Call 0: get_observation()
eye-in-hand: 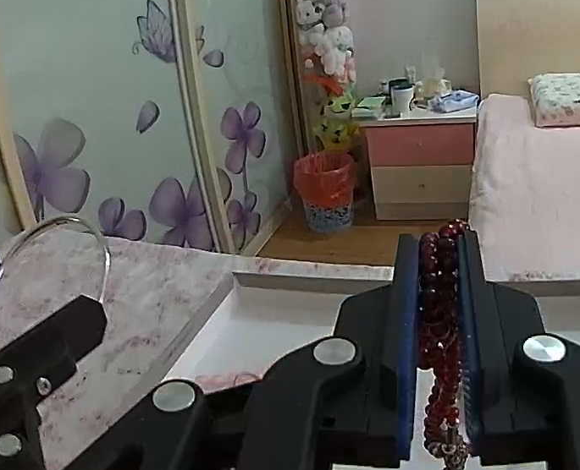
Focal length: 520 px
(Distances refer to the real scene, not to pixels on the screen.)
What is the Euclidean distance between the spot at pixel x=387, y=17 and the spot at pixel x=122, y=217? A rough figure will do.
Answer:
Estimated: 1.5 metres.
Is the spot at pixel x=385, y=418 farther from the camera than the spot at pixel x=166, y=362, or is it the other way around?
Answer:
That would be the spot at pixel x=166, y=362.
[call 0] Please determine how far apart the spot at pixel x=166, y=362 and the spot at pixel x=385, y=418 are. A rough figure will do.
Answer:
Somewhere around 0.3 metres.
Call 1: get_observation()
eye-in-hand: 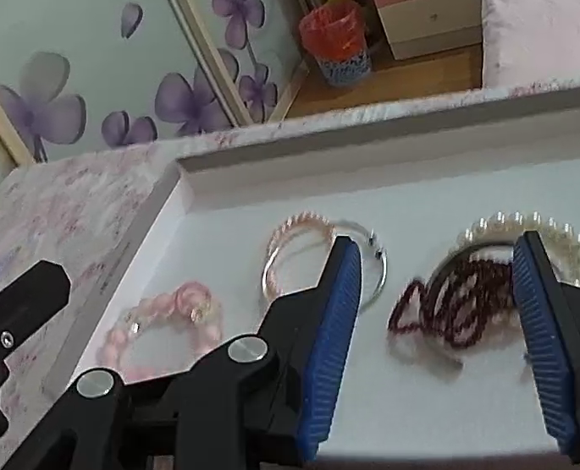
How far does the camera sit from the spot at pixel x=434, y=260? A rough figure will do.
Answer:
I'd say 0.3 metres.
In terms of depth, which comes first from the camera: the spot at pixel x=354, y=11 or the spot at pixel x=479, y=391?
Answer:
The spot at pixel x=479, y=391 is nearer.
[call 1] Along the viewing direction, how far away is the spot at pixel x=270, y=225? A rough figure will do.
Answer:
I'd say 0.3 metres.
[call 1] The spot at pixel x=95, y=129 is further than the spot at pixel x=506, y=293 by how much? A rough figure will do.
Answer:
1.1 metres behind.
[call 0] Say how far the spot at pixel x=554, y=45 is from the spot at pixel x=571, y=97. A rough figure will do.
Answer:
My estimate is 0.4 metres.
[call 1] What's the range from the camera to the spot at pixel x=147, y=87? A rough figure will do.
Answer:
It's 1.4 metres away.
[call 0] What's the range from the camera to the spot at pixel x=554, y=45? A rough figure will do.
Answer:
Estimated at 1.9 metres.
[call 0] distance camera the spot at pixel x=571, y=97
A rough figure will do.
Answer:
That's 1.6 metres.
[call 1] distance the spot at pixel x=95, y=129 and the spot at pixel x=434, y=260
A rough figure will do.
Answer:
Straight line: 1.2 metres.
